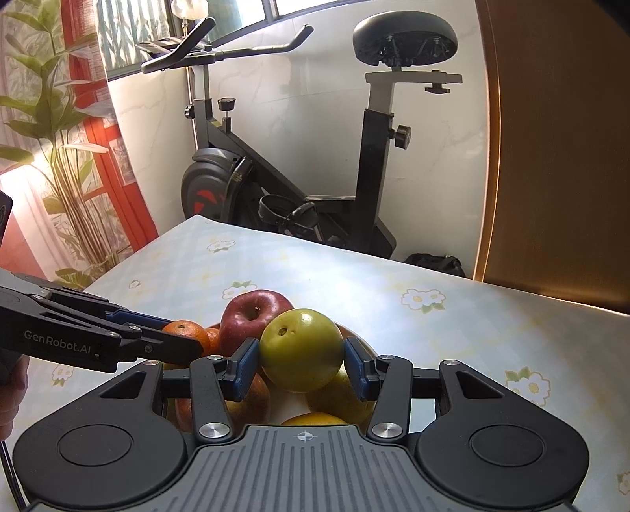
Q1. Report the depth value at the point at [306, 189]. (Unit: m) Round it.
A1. 1.12 meters

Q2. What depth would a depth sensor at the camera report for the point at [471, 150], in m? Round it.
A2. 0.70 meters

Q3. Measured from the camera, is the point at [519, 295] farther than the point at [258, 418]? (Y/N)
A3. Y

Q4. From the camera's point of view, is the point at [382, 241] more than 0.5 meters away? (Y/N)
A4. Y

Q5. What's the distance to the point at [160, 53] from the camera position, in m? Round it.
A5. 0.63 meters

